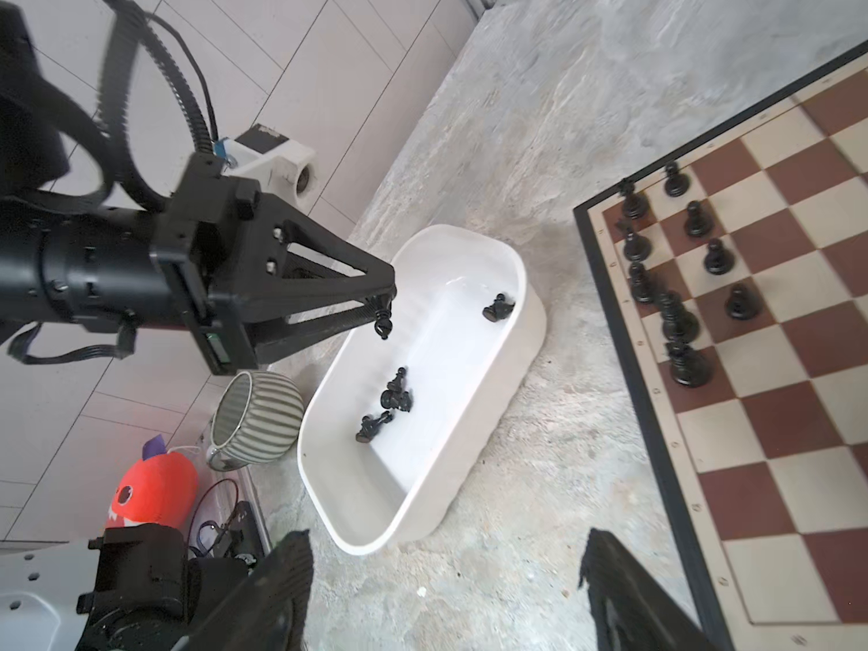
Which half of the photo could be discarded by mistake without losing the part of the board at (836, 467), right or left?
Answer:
Left.
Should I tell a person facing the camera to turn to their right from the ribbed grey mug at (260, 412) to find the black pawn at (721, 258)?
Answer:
No.
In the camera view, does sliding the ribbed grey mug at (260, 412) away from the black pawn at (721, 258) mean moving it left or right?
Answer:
Left.
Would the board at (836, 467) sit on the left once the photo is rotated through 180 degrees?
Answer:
Yes.
